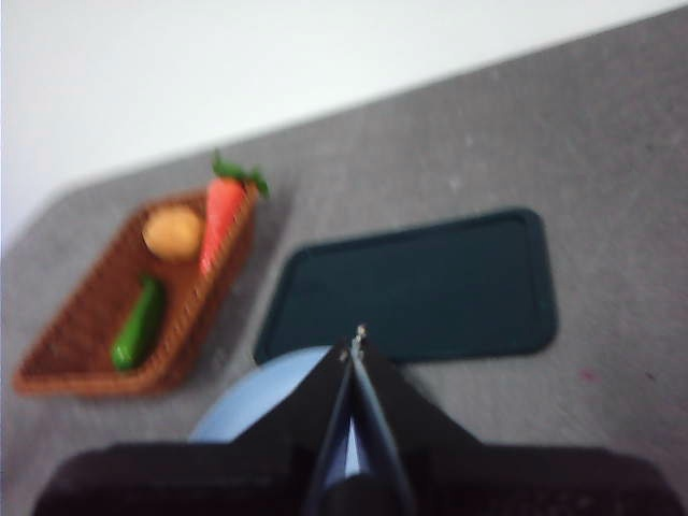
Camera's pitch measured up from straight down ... 50°
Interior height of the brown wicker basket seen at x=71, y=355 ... 2.2 in
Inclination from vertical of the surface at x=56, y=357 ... 10°
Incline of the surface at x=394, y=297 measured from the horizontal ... 0°
